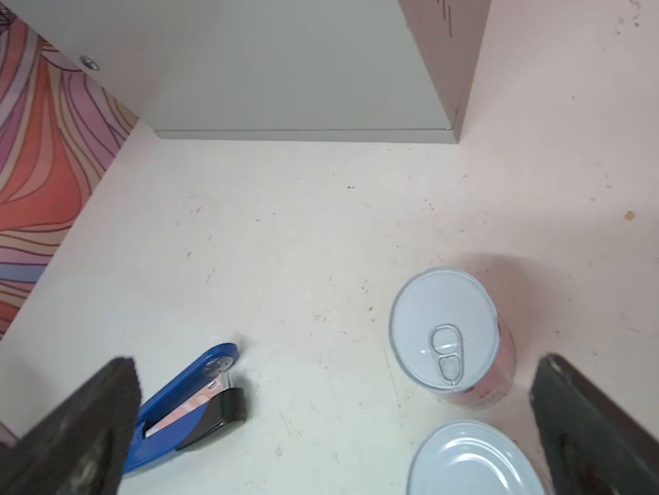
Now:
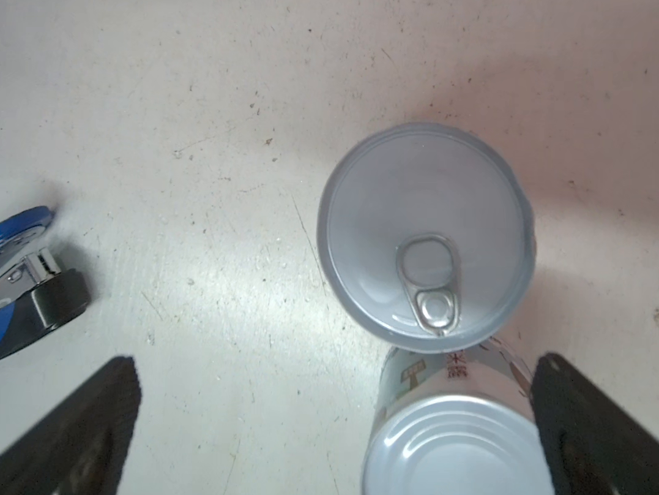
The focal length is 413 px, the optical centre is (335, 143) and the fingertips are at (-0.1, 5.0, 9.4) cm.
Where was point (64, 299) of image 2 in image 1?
[235, 405]
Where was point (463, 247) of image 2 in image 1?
[464, 331]
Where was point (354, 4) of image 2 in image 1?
[422, 232]
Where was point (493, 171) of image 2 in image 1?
[477, 287]
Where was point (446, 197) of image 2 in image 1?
[454, 304]
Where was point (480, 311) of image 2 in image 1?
[474, 368]
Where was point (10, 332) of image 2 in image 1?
[198, 425]
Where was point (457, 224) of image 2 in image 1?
[460, 318]
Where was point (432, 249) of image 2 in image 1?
[447, 333]
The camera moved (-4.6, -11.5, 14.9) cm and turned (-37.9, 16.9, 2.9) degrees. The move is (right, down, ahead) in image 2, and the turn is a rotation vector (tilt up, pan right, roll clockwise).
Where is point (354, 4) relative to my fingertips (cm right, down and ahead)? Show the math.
Match in image 1: (422, 232)
Lens distortion: small, but non-square pixels can throw off triangulation
Depth by eye ≈ 20.9 cm
Right of the camera ≈ 1.0 cm
Down from the camera ≈ -6.6 cm
From the fingertips = (right, down, depth) − fingertips = (1.0, -6.6, 20.9) − (-0.1, 5.0, 9.4) = (1.1, -11.6, 11.5) cm
Between the fingers? no
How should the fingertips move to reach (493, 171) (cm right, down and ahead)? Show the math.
Match in image 1: (477, 287)
Lens distortion: small, but non-square pixels can throw off triangulation
Depth by eye ≈ 13.9 cm
Right of the camera = (x − centre x) × depth ÷ focal length = (493 − 335) × 13.9 ÷ 413 = 5.3 cm
Down from the camera = (y − centre y) × depth ÷ focal length = (171 − 143) × 13.9 ÷ 413 = 0.9 cm
From the fingertips = (right, down, depth) − fingertips = (5.3, 0.9, 13.9) − (-0.1, 5.0, 9.4) = (5.4, -4.1, 4.5) cm
Between the fingers? no
